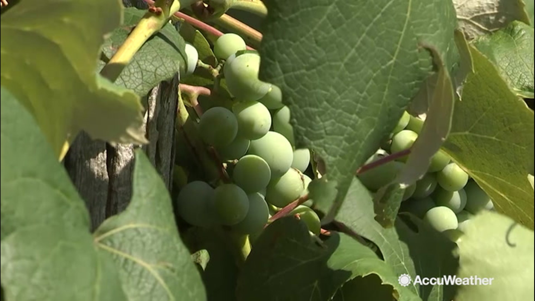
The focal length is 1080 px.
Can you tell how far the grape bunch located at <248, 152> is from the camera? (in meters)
0.478m or so.
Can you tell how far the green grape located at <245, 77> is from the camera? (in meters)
0.454m or so.
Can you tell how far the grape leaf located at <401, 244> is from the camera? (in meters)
0.465m or so.
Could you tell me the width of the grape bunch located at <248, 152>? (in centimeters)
It's about 5.8cm across.
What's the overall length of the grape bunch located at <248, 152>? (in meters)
It's 0.084m long.
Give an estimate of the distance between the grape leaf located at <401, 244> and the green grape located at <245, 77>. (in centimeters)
approx 9.8cm
